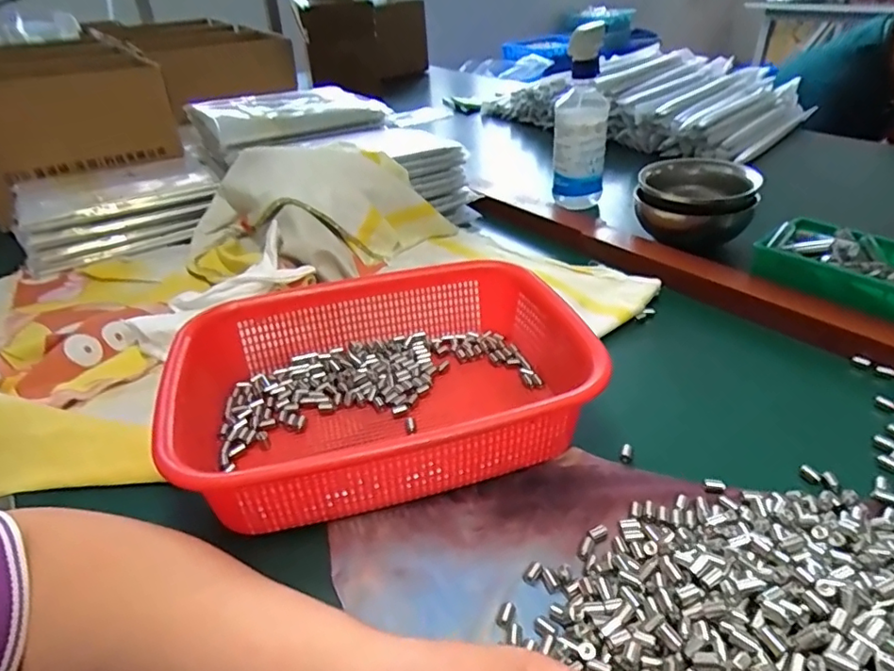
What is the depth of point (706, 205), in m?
0.62
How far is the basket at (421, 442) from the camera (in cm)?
41.4
